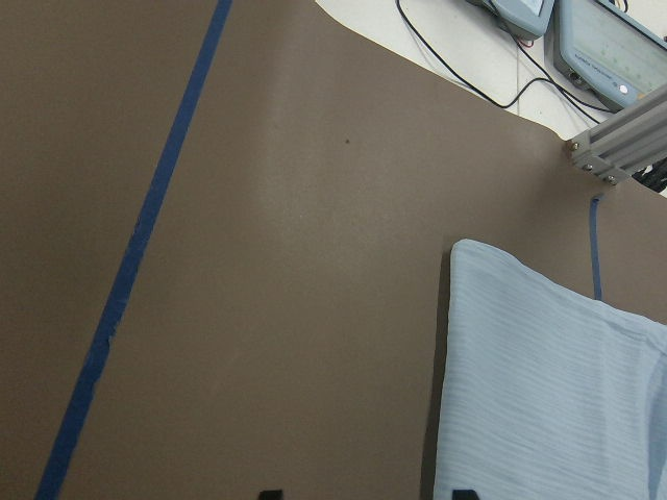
sensor-to-spot at pixel (480,179) distance: 17 inches.
spatial distance the spot at pixel (540,328) to the spot at pixel (430,249): 5 inches.
viewer distance to the spot at pixel (430,249): 15 inches.
the spot at pixel (306,114) range from camera: 15 inches.
depth to the spot at pixel (454,77): 25 inches.
camera depth of the spot at pixel (540,328): 16 inches.
